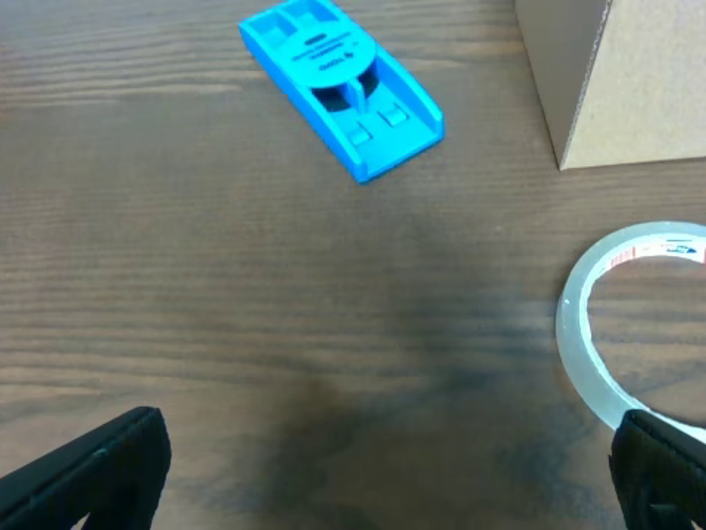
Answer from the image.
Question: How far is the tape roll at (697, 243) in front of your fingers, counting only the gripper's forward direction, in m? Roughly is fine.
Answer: 0.11 meters.

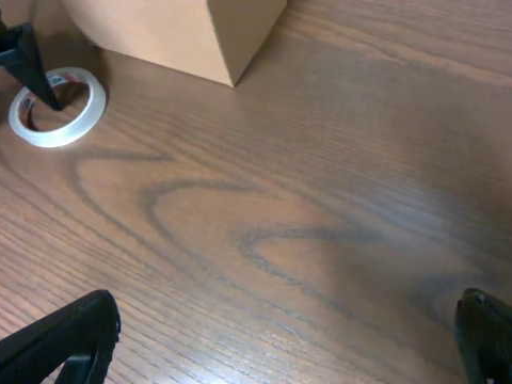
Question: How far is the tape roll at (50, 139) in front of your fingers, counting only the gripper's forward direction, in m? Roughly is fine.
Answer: 0.25 meters.

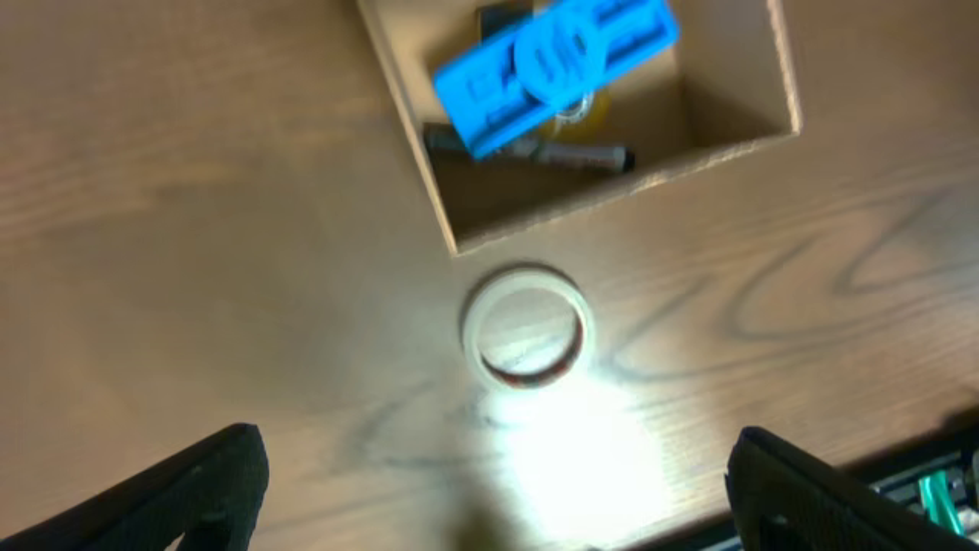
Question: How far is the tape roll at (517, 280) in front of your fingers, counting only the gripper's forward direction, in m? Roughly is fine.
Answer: 0.24 meters.

